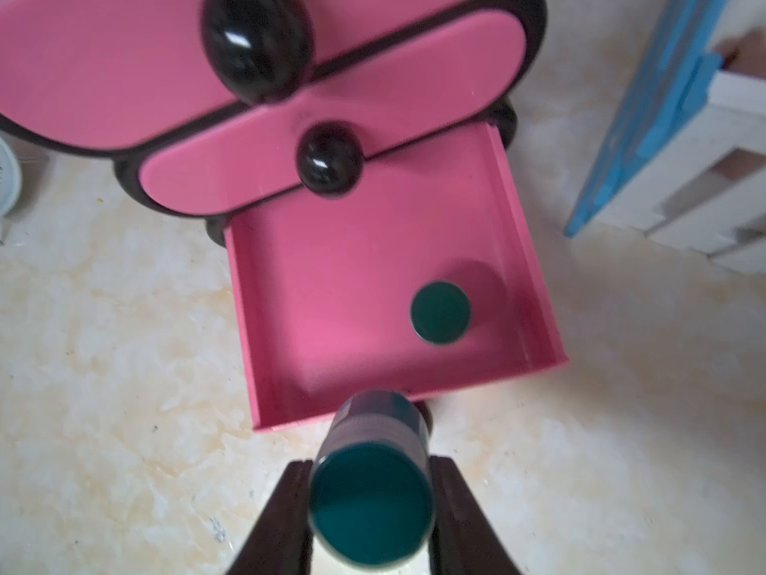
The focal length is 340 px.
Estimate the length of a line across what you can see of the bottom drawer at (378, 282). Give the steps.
Actual size ≈ 17.3 cm
Endpoints: (239, 322), (530, 239)
Size in pixels = √((530 − 239)² + (322 − 239)²) = 303 px
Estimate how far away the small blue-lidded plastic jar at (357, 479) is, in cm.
8.0
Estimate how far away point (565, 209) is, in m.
0.216
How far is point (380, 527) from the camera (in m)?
0.078
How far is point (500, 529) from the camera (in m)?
0.192
